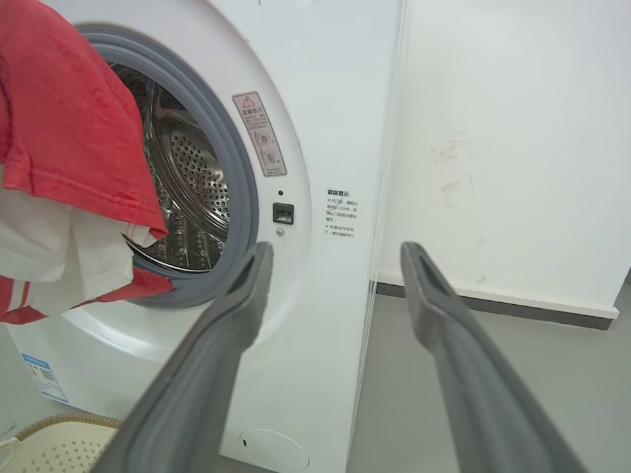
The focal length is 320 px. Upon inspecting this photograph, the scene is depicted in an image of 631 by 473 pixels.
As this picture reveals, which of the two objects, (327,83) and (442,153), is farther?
(442,153)

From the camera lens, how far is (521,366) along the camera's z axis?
29.56 inches

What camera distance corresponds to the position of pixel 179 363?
70 millimetres

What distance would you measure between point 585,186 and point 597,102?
19.9 cm

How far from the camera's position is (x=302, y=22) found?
25.5cm

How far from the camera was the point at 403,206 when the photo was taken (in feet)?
3.013

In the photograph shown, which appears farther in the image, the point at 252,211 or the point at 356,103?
the point at 252,211

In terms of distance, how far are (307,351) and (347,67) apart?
31.4 cm

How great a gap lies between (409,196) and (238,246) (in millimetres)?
644

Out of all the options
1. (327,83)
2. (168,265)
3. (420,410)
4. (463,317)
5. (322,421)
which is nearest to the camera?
(463,317)

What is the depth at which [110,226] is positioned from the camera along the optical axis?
0.283 meters

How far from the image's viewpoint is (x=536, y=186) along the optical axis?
0.801m

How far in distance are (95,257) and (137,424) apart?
10.78 inches

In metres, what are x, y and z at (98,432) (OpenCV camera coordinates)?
(-0.325, 0.295, 0.491)

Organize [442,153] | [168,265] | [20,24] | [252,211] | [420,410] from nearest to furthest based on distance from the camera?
[20,24], [252,211], [168,265], [420,410], [442,153]

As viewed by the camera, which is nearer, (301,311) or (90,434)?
(301,311)

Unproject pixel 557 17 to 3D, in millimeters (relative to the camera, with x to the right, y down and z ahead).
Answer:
(530, -481, 657)

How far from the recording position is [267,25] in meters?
0.263

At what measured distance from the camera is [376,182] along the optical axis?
29.2 cm

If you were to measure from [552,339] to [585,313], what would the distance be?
13.1cm

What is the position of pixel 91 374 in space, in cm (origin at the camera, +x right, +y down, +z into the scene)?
(-38.0, 23.5, 56.0)

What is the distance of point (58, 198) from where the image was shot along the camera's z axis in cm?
22.4

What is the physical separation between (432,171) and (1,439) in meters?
1.091
